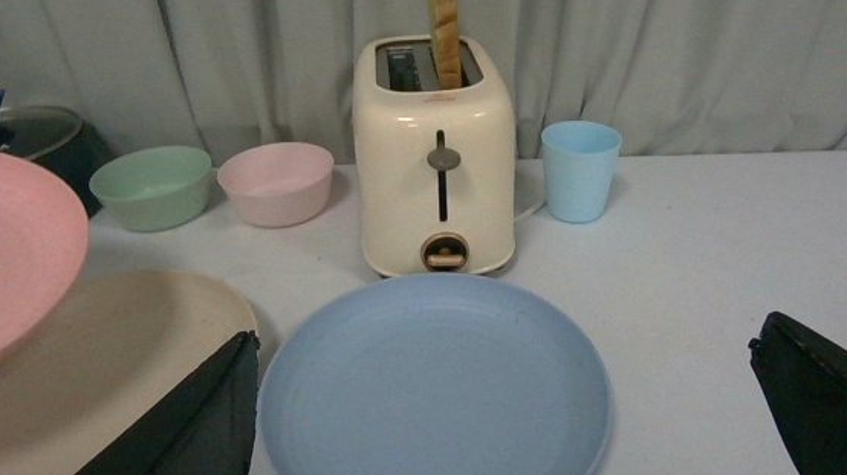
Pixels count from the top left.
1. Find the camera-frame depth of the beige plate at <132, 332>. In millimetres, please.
474 millimetres
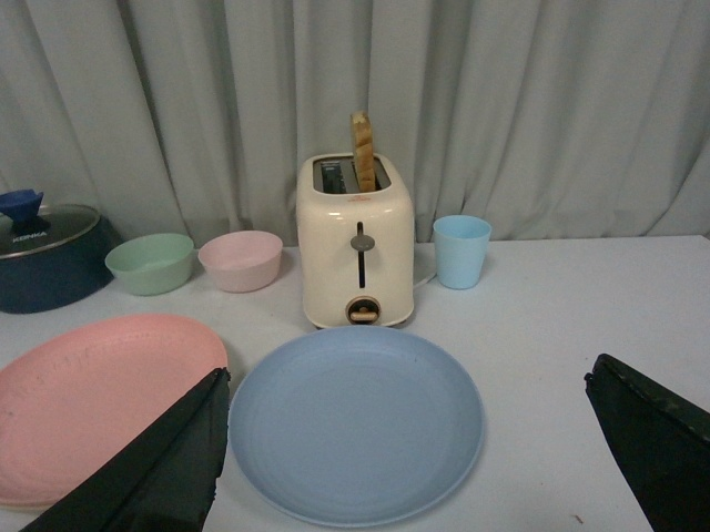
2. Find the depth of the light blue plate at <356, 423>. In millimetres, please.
405 millimetres
